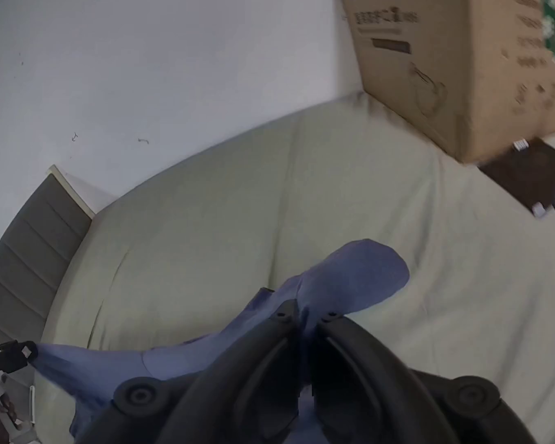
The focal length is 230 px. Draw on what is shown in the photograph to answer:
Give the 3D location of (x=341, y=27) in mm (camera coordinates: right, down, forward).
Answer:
(212, -704, 615)

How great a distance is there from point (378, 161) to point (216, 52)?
682mm

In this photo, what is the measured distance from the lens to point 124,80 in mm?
673

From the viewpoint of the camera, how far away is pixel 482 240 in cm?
24.6

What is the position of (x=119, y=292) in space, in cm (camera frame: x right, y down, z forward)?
(-40.2, 18.0, 48.7)

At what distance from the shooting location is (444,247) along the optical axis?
271mm

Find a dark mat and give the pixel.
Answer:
(526, 169)

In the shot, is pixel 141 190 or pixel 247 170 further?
pixel 141 190

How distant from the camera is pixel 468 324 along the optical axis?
0.193 m

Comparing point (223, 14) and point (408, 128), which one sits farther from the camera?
point (223, 14)

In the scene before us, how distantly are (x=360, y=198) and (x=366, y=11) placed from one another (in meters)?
0.573

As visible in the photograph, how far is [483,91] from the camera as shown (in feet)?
0.804

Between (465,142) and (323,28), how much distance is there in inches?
25.56

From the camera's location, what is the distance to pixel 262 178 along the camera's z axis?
570 mm

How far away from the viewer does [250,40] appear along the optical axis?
25.30 inches

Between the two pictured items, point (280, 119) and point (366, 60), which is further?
point (280, 119)

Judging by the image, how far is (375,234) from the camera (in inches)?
13.13

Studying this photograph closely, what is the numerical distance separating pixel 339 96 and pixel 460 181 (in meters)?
0.651
